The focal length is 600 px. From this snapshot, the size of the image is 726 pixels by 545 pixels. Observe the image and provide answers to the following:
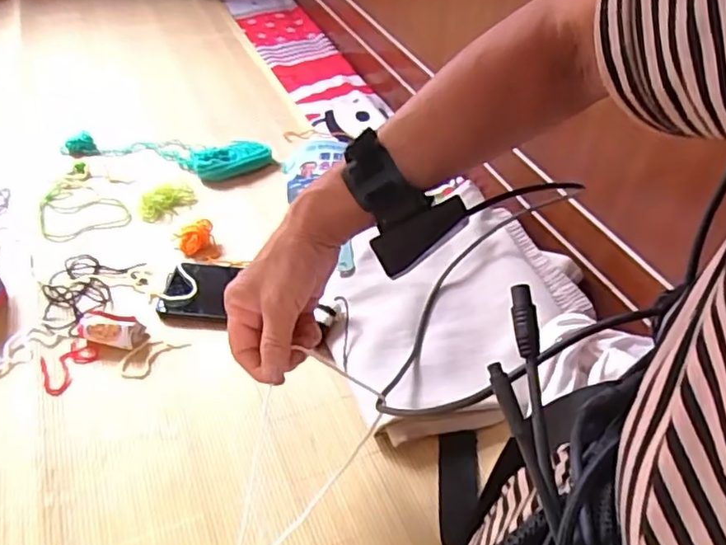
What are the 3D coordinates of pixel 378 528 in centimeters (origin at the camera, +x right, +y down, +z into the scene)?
(1.2, 19.6, 46.2)

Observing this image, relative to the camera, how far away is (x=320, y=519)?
0.466 metres

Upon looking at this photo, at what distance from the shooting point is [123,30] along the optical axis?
1200mm

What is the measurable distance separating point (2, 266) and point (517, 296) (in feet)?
1.978

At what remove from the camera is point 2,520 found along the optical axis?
1.501ft

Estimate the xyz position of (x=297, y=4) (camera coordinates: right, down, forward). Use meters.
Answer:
(-0.139, -0.570, 1.288)

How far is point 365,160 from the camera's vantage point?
40.0cm

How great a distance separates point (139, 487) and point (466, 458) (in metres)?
0.271

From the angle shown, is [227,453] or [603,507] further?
[227,453]

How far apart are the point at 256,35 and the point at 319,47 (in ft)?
0.445

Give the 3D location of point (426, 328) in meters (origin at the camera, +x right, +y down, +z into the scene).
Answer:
(0.062, 0.055, 0.594)

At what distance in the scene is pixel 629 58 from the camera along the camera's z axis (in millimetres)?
233

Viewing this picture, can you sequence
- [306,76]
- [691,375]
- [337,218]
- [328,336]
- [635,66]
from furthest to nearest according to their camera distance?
1. [306,76]
2. [328,336]
3. [337,218]
4. [635,66]
5. [691,375]

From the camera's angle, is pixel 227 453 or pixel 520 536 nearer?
pixel 520 536

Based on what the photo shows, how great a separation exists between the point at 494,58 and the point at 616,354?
30.5cm

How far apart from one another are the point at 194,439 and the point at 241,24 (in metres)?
0.963

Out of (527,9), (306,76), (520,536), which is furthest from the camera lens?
(306,76)

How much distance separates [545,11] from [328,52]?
2.792ft

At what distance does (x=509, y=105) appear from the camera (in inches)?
14.76

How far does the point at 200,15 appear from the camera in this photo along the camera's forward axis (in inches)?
47.55

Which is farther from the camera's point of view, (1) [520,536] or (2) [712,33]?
(1) [520,536]

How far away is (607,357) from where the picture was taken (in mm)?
542

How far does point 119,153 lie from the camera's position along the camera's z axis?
843 millimetres
